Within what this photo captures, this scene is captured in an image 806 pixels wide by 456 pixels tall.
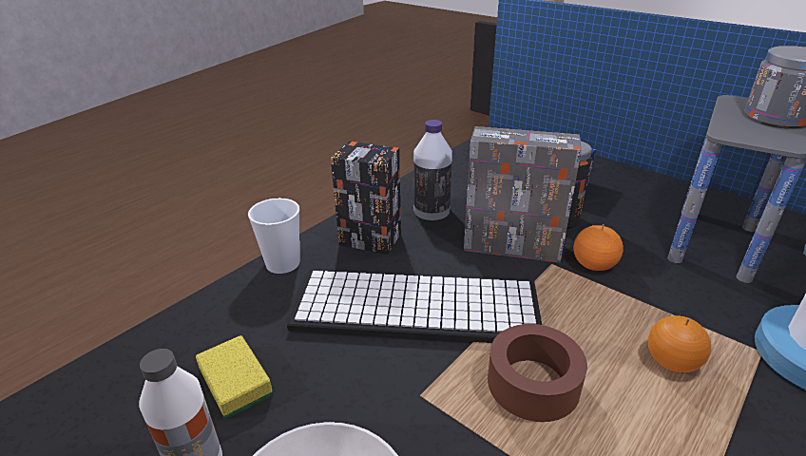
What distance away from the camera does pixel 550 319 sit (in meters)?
0.765

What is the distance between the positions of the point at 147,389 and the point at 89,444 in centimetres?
18.5

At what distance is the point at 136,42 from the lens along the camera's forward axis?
353.3cm

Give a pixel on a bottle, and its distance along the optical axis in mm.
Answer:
[432,174], 944 mm

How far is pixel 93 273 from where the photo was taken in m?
1.938

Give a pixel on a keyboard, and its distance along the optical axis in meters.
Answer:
(412,305), 0.769 meters

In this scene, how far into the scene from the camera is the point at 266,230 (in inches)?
31.81

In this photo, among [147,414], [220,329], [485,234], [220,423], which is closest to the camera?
[147,414]

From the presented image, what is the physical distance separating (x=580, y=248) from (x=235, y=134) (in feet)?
8.369

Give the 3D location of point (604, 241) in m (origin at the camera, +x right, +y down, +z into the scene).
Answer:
(0.313, 0.021, 0.821)

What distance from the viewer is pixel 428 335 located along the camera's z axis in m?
0.729

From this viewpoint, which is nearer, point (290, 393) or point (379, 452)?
point (379, 452)

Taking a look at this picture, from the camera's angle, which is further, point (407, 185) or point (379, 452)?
point (407, 185)

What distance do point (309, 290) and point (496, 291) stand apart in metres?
0.283

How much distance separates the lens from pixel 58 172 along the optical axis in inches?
103.43

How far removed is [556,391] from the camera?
0.598 metres

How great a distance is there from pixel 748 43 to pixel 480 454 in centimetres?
86.4

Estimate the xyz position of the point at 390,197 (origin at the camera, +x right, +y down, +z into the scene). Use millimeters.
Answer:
(-21, -51, 865)

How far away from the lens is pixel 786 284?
0.827 meters
